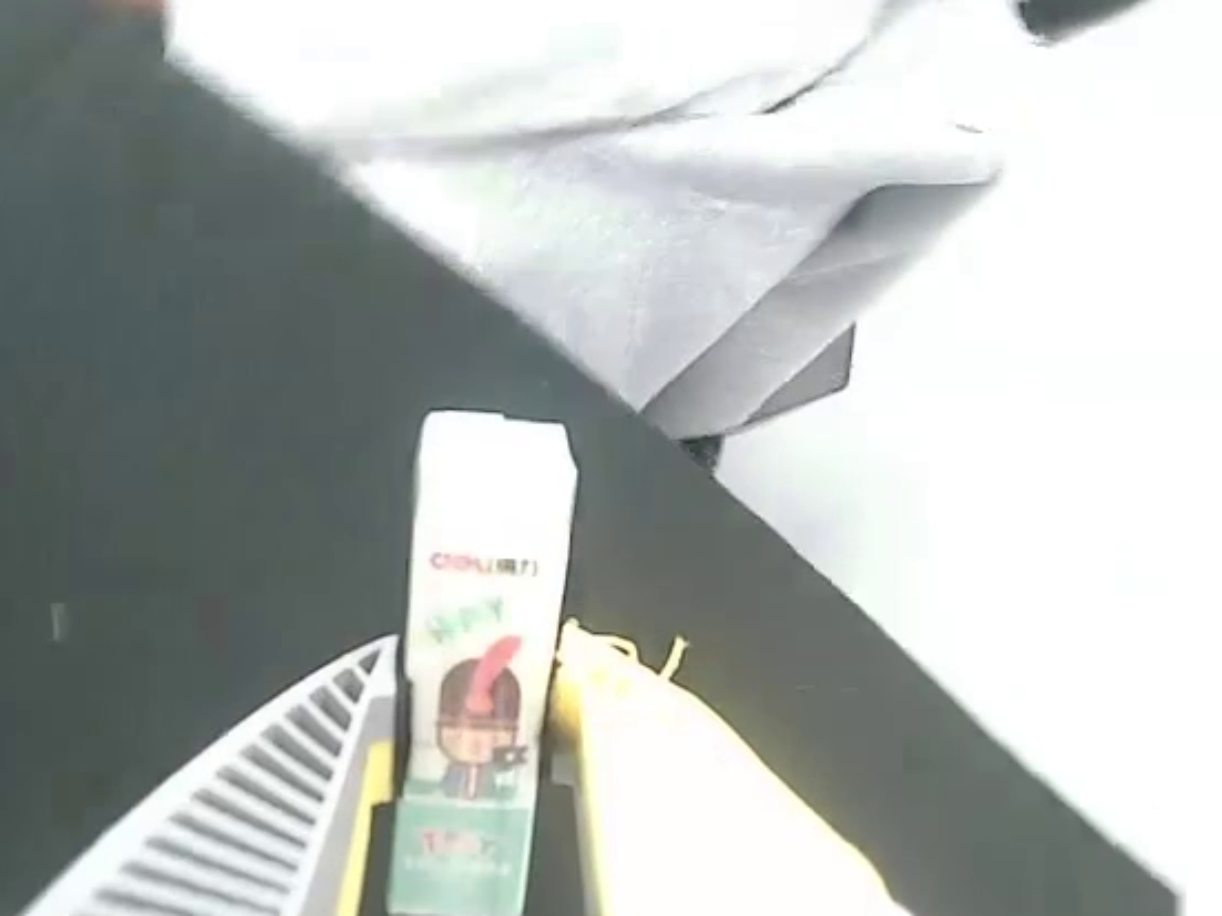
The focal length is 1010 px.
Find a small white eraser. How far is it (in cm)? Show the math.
Pixel: (486, 595)
Opposite edges: (399, 661), (551, 675)
Size in pixels = sqrt((551 - 399)**2 + (675 - 661)**2) = 153 px
Real size ~ 1.7 cm
Depth = focal length * real size / size in pixels = 1010 * 1.7 / 153 = 11.2 cm
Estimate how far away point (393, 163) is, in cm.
45.5
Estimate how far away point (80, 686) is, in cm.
30.0
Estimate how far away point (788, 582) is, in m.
0.531
